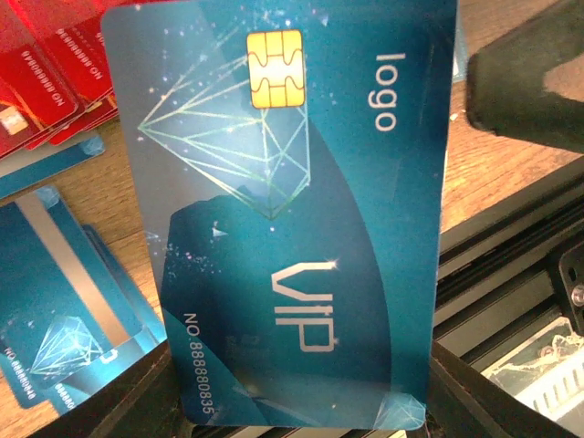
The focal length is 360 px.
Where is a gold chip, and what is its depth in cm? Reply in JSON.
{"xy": [275, 52], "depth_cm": 5.7}
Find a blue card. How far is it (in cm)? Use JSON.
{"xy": [285, 123], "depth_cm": 6.0}
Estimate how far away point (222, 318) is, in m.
0.074
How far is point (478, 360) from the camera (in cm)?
24.8
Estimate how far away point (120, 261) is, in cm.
18.3
